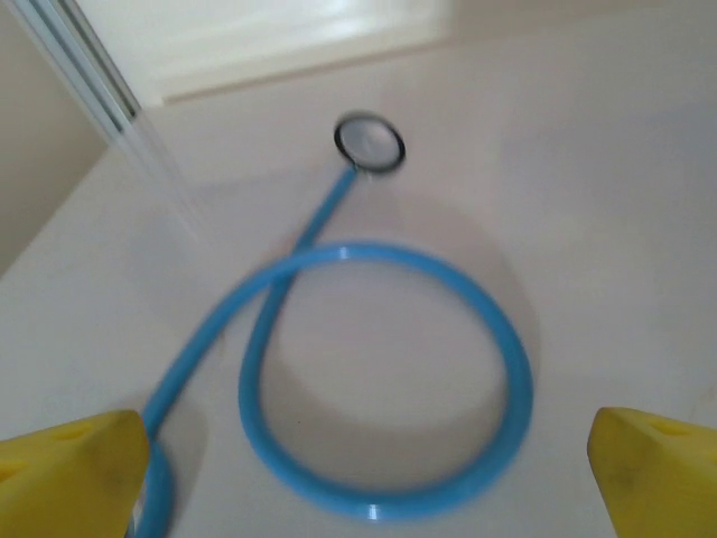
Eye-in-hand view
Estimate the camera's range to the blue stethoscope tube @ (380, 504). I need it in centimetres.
The depth is 13.6 centimetres.

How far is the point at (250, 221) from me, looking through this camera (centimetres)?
The point at (250, 221) sits about 26.8 centimetres away.

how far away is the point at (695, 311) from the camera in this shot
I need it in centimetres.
The depth is 16.3 centimetres.

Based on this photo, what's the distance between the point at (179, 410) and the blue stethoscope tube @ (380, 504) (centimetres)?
approx 9.7 centimetres

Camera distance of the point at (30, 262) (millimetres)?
Its depth is about 293 millimetres.

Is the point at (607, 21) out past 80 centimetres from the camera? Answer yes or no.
No

